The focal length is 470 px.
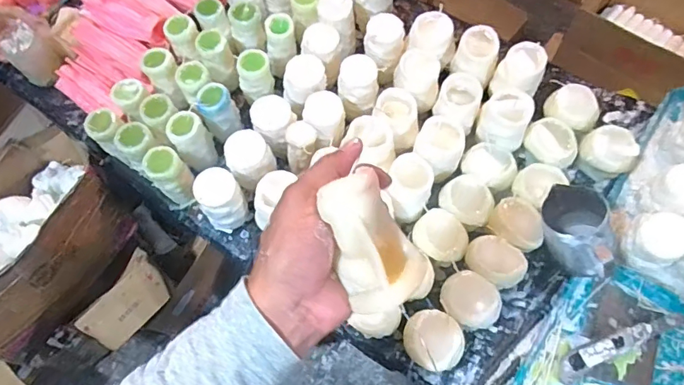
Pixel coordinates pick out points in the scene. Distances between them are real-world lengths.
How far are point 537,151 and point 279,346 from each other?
0.553m

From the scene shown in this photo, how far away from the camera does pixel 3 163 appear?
882 millimetres

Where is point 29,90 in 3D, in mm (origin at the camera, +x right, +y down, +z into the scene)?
(-574, -188, 869)

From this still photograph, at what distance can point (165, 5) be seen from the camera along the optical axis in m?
0.837

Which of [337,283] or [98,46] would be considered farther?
[98,46]

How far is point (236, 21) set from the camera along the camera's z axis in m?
0.776

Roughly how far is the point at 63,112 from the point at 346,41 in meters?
0.518

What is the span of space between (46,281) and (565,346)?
32.39 inches

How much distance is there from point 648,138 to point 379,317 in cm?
52.0

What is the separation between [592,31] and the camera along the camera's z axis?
1150 mm

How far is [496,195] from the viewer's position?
71.2 cm

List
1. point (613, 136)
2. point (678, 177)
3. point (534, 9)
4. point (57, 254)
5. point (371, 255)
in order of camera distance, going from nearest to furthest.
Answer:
1. point (371, 255)
2. point (678, 177)
3. point (613, 136)
4. point (57, 254)
5. point (534, 9)

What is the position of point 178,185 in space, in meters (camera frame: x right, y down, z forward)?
(-0.244, -0.010, 0.706)

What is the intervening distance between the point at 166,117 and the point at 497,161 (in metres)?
0.498

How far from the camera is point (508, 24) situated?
52.49 inches

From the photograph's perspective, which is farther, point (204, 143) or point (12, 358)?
point (12, 358)

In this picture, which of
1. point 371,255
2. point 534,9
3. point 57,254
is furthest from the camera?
point 534,9

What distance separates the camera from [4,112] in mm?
1336

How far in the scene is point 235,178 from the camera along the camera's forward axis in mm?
666

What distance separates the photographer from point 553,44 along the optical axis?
1.342 metres

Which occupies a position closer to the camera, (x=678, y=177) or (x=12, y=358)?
(x=678, y=177)

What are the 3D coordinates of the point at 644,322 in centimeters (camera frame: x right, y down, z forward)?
(41.3, 17.7, 64.5)

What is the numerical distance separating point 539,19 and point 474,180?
1443mm
